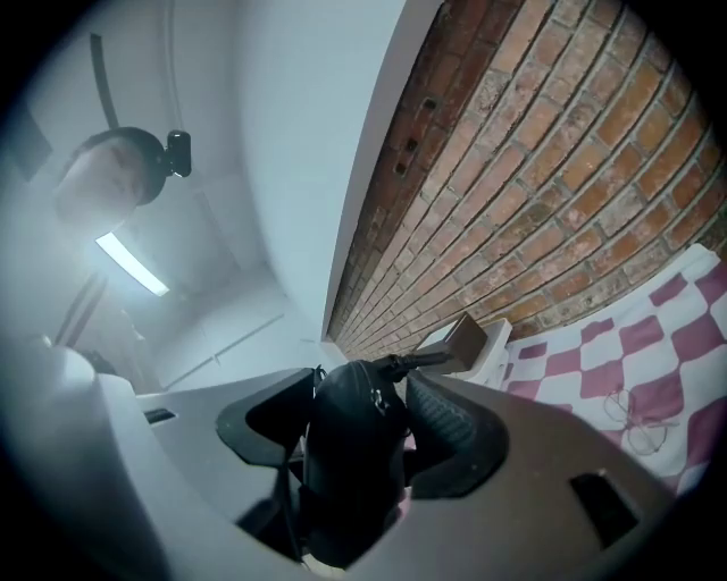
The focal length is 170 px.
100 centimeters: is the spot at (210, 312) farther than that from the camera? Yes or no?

yes

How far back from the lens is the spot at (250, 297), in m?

2.442 meters

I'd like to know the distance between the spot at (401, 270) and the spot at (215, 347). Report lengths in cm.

282.2 centimeters

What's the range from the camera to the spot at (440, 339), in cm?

39.2 centimeters

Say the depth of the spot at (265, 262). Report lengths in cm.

274.7 centimeters

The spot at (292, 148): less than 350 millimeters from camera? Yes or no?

no

